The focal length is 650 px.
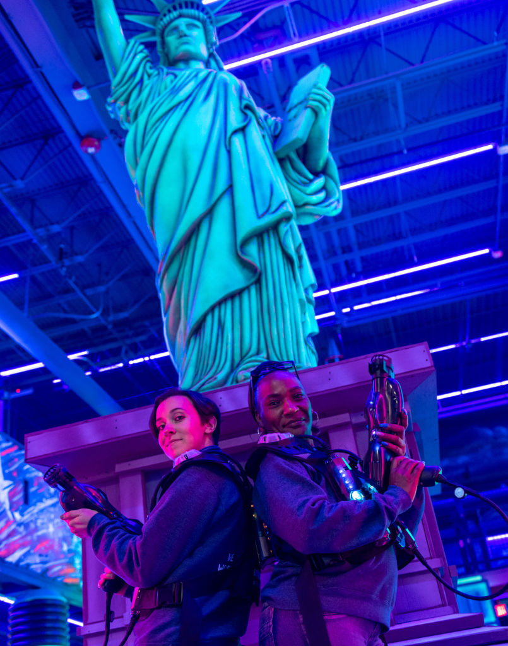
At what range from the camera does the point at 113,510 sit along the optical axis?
1.83 meters

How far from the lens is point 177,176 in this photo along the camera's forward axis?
12.9 feet

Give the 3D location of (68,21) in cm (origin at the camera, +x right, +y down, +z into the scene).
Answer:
(-215, -350, 758)

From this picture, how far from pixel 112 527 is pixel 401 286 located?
11.7 metres

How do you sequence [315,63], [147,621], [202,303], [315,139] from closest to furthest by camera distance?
[147,621], [202,303], [315,139], [315,63]

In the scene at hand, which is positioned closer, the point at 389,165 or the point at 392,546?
the point at 392,546

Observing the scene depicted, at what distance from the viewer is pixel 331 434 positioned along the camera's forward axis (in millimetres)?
2688

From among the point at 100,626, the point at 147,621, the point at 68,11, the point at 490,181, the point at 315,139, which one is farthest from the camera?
the point at 490,181

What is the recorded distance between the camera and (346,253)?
11594 mm

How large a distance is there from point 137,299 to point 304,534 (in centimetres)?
1139

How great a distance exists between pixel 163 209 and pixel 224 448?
67.9 inches

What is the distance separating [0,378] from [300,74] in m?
8.10

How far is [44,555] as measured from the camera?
11320 millimetres

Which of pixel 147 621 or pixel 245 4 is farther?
pixel 245 4

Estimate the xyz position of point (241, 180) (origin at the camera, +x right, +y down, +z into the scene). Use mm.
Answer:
(-73, -830, 3795)

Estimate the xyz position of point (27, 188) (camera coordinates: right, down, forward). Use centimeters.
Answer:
(-345, -205, 995)

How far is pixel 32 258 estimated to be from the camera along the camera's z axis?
1118 cm

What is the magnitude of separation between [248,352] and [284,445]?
5.27 ft

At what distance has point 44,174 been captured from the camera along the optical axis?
9805mm

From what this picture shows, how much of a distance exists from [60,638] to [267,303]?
1.91 metres

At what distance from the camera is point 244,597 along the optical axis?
161cm

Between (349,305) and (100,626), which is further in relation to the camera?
(349,305)

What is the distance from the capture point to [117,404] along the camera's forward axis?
12.8 metres
